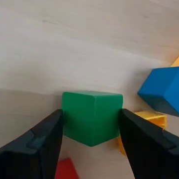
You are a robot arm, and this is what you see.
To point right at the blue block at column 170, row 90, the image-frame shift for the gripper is up.
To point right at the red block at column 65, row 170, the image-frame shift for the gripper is down.
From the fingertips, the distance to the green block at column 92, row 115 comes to 1.8 centimeters.
